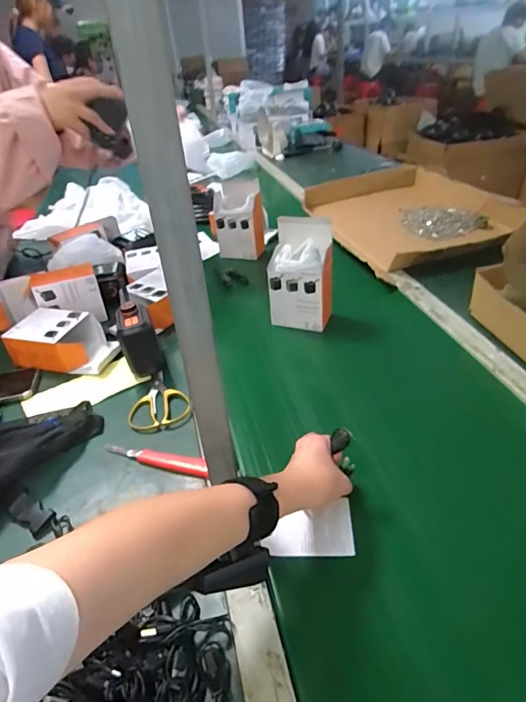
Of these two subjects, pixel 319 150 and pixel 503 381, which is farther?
pixel 319 150

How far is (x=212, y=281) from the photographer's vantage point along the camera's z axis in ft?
3.381

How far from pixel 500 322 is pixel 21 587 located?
0.742 meters

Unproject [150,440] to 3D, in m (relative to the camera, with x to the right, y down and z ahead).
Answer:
(-0.156, 0.124, 0.623)

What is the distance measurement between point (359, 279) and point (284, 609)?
617 mm

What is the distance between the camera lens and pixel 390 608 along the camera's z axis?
0.470 meters

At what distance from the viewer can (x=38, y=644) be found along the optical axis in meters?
0.190

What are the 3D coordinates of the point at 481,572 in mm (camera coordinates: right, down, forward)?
(241, 245, 498)

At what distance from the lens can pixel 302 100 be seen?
6.806 ft

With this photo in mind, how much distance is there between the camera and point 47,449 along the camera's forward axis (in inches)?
22.83

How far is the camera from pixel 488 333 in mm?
750

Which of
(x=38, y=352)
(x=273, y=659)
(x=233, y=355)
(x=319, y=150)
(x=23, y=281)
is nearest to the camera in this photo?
(x=273, y=659)

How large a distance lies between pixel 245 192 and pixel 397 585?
0.895 meters

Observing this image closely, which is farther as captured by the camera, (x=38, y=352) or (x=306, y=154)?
(x=306, y=154)

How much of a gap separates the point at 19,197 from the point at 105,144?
0.594ft

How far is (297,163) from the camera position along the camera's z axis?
6.126 feet

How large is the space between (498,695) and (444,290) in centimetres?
63.8

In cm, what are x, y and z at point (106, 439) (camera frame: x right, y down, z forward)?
(-21.7, 12.2, 62.2)

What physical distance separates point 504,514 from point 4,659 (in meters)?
0.529

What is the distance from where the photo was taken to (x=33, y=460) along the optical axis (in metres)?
0.580

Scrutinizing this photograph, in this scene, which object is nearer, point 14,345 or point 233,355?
point 14,345

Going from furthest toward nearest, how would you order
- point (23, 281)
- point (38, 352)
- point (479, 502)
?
point (23, 281) > point (38, 352) > point (479, 502)

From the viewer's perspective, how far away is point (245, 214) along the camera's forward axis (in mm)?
1018
